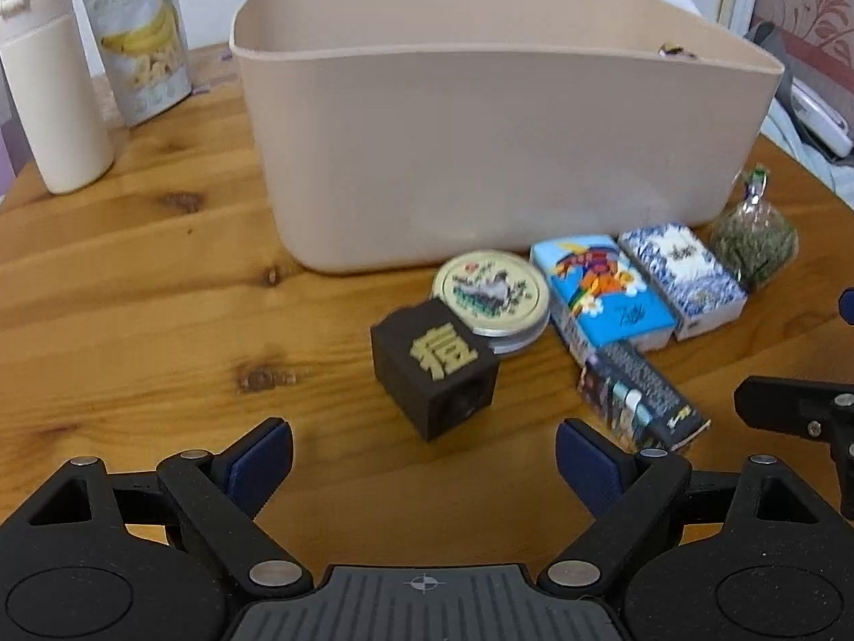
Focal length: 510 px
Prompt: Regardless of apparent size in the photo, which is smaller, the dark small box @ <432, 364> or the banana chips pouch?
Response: dark small box

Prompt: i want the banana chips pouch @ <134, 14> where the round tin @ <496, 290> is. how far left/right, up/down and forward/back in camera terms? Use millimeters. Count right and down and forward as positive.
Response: [293, 256, -127]

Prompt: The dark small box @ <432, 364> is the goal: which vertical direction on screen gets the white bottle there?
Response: down

